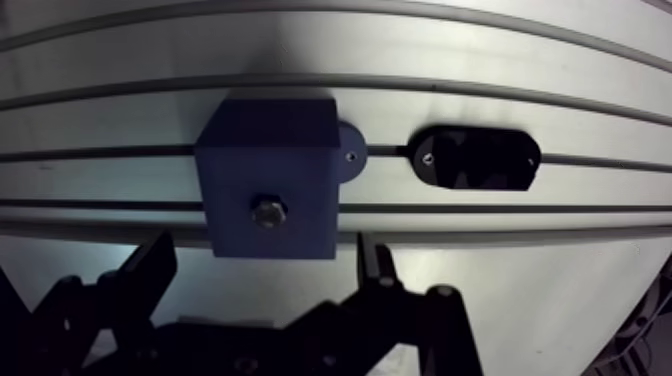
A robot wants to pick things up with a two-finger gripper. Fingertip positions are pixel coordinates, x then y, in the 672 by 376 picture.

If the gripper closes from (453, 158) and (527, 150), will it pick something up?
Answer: No

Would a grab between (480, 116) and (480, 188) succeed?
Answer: Yes

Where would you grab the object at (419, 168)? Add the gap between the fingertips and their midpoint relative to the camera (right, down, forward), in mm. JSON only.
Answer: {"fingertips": [[464, 193], [468, 108]], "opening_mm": 69, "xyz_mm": [95, -32, 258]}

